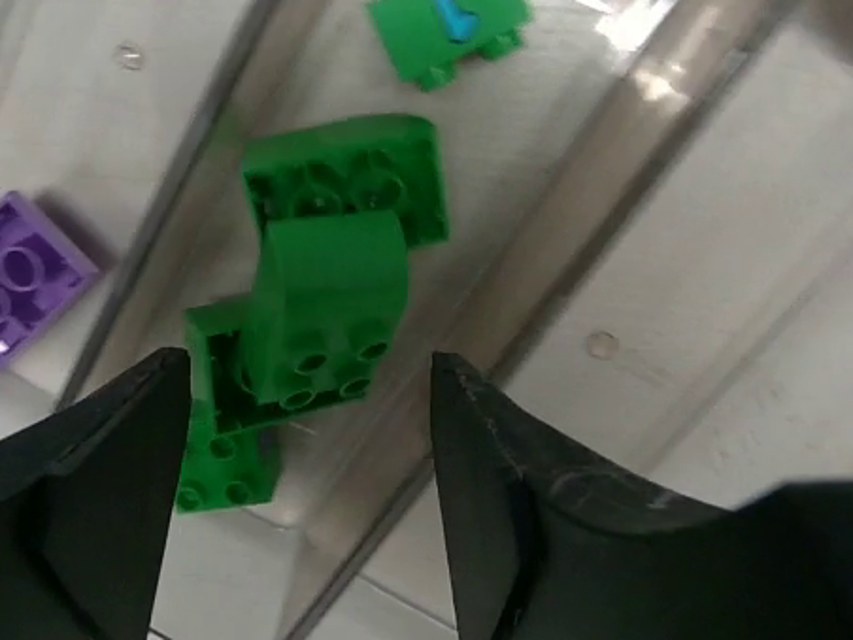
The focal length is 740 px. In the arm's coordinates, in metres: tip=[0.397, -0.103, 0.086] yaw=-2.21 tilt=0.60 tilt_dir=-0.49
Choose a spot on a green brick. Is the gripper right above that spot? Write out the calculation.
Green brick: pixel (333, 278)
Going straight down, the gripper lands at: (313, 348)
Offset right in the picture ~ 0.004 m
Offset up in the picture ~ 0.016 m
Picture right, in the arm's axes = (cos(yaw), sin(yaw)) = (cos(-2.21), sin(-2.21)) = (-0.597, -0.803)
Picture up, in the arm's axes = (-sin(yaw), cos(yaw)) = (0.803, -0.597)
Move = offset right * picture right + offset up * picture up = 0.004 * (-0.597, -0.803) + 0.016 * (0.803, -0.597) = (0.010, -0.013) m
Target = tip + move = (0.397, -0.103) + (0.010, -0.013) = (0.407, -0.116) m
Distance to move = sqrt(0.010**2 + (-0.013)**2) = 0.016 m
Lined up (within 0.02 m)? 0.016 < 0.02, so yes
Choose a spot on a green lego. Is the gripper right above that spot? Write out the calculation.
Green lego: pixel (467, 8)
Going straight down, the gripper lands at: (313, 348)
Offset right in the picture ~ 0.030 m
Offset up in the picture ~ 0.070 m
Picture right, in the arm's axes = (cos(yaw), sin(yaw)) = (cos(-2.21), sin(-2.21)) = (-0.597, -0.803)
Picture up, in the arm's axes = (-sin(yaw), cos(yaw)) = (0.803, -0.597)
Move = offset right * picture right + offset up * picture up = 0.030 * (-0.597, -0.803) + 0.070 * (0.803, -0.597) = (0.038, -0.066) m
Target = tip + move = (0.397, -0.103) + (0.038, -0.066) = (0.435, -0.169) m
Distance to move = sqrt(0.038**2 + (-0.066)**2) = 0.076 m
Lined up (within 0.02 m)? 0.076 >= 0.02, so no
